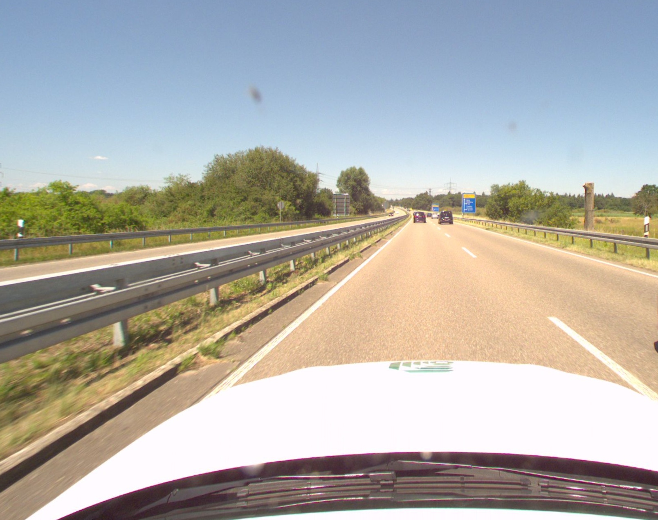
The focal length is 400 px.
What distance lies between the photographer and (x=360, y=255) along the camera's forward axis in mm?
14330

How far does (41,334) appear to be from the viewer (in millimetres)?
3832

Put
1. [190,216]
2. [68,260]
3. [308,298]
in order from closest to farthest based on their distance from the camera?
[308,298]
[68,260]
[190,216]

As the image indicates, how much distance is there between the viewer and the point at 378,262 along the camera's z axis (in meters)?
12.7

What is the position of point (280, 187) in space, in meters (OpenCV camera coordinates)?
(-5.78, -9.11, 52.32)

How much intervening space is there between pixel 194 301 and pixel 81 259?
1131 cm

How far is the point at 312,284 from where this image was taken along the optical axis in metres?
9.03

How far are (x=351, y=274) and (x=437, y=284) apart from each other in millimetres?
2743

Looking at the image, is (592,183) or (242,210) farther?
(242,210)

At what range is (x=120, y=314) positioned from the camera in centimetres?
463

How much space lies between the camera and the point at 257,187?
5026 centimetres

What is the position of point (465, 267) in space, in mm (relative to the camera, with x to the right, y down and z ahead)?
(3853, 240, 10682)

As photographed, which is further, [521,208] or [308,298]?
[521,208]

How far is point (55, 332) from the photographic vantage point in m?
3.98

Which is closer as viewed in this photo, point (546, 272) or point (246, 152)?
point (546, 272)

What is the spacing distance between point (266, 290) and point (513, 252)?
1008 centimetres

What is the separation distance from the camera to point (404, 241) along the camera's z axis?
2146 cm

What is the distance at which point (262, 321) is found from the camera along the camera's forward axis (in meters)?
6.09

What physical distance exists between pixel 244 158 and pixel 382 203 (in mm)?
22371

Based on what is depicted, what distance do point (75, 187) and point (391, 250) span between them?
56.0ft

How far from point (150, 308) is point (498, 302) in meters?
4.96

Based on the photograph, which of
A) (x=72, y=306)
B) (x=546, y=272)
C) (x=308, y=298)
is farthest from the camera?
(x=546, y=272)

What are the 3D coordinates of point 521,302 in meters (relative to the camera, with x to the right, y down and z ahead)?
(3.24, 0.73, 6.29)
